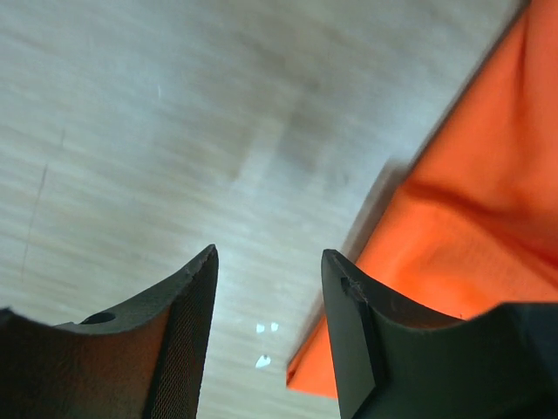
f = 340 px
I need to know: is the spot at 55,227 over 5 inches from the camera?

yes

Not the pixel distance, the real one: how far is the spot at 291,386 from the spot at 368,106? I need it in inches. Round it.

about 8 inches

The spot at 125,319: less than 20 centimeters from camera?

yes

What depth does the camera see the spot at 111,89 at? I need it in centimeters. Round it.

about 15 centimeters

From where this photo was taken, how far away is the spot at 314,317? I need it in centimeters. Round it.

about 23 centimeters

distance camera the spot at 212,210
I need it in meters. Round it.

about 0.18 meters

